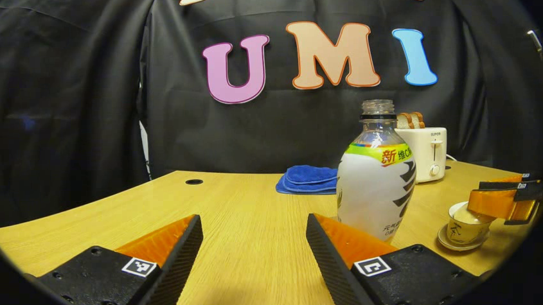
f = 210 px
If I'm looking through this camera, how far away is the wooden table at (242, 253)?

Roughly 25.5 centimeters

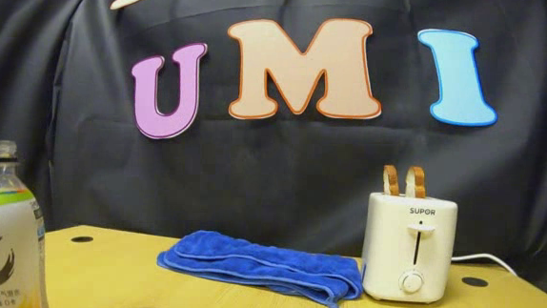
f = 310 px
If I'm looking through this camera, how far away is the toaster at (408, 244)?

Roughly 38.3 centimeters

